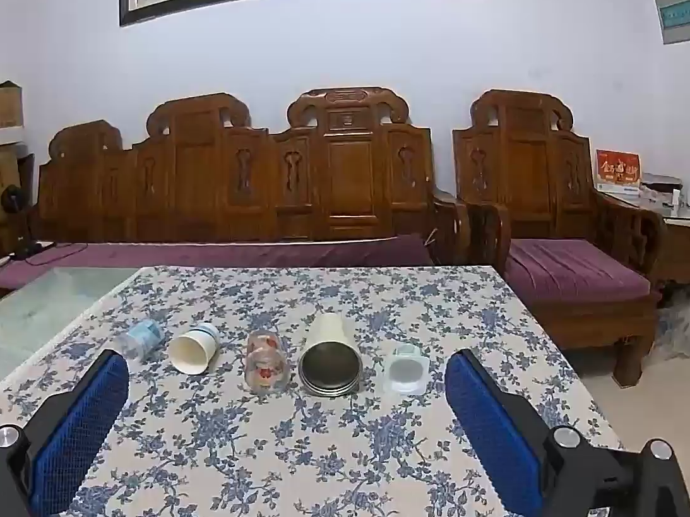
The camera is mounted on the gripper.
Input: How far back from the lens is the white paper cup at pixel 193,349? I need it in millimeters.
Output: Roughly 592 millimeters.
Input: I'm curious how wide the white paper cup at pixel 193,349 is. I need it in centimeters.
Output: Roughly 6.8 centimeters.
